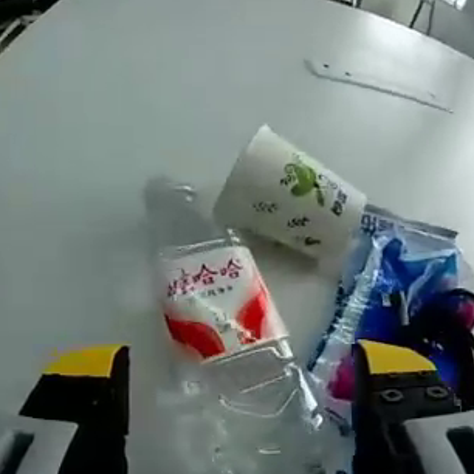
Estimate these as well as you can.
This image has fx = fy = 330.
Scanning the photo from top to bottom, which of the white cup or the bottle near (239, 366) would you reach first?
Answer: The white cup.
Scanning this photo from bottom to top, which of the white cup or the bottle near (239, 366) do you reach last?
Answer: The white cup.
